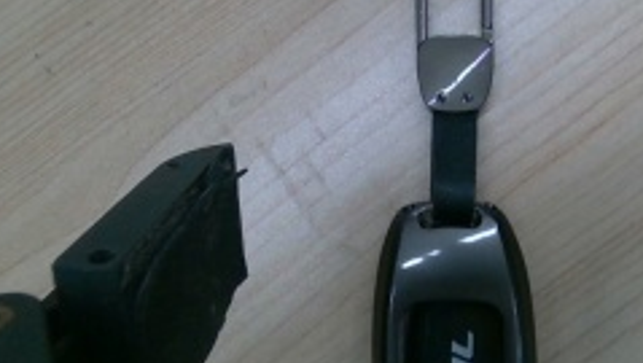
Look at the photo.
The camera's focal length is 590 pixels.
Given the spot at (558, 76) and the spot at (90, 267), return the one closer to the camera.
The spot at (90, 267).
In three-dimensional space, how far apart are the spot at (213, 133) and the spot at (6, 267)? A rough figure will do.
Roughly 75 mm.
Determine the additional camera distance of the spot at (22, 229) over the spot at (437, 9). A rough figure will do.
Roughly 27 mm.
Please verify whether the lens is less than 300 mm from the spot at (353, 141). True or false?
True.
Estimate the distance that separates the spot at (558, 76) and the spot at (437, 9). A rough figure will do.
Roughly 39 mm.
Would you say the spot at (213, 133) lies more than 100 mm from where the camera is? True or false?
True.
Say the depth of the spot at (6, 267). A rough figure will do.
Roughly 189 mm.
